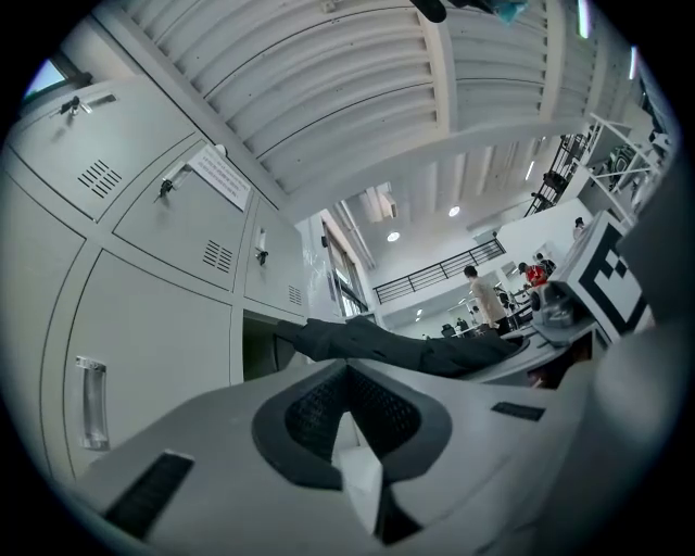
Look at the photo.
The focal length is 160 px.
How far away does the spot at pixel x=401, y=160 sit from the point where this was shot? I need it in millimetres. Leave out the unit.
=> 1253
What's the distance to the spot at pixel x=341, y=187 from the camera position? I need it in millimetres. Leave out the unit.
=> 1429
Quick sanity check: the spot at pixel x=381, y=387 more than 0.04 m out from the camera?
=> yes
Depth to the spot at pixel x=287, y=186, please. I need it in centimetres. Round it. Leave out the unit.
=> 153
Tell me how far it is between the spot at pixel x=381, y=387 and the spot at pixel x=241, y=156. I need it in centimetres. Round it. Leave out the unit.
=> 163
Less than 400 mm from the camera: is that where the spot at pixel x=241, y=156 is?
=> no
